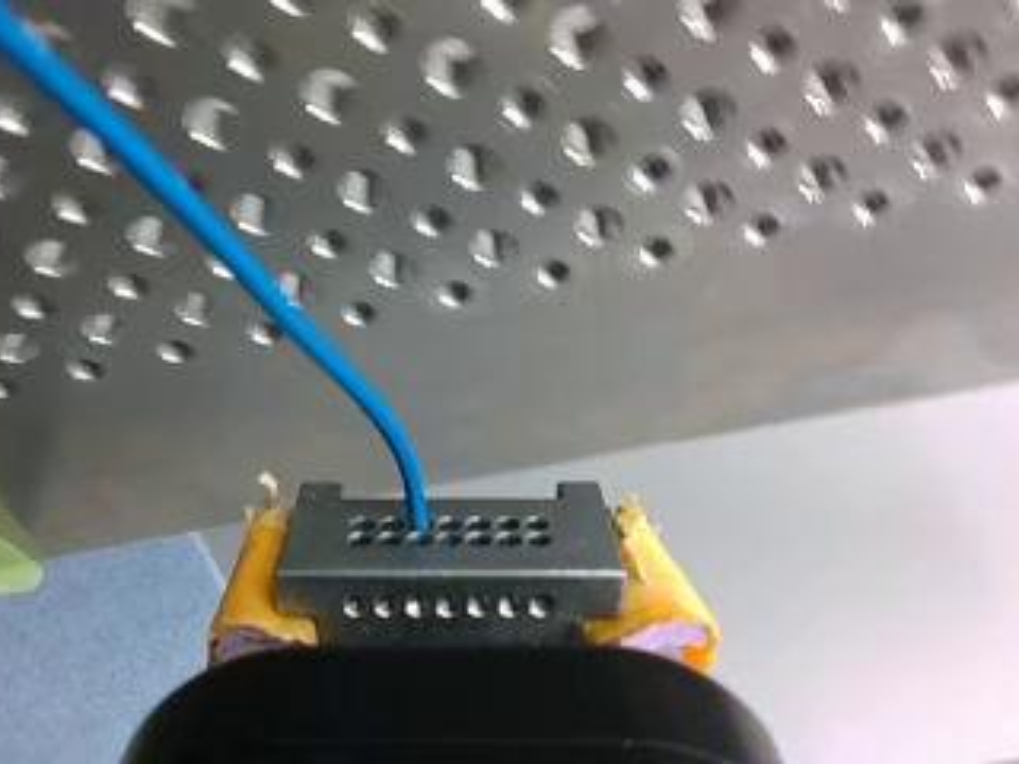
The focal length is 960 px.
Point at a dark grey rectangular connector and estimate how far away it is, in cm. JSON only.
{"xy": [498, 580], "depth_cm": 11.3}
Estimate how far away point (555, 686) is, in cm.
8.0
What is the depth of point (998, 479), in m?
0.27
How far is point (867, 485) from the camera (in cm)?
26.7
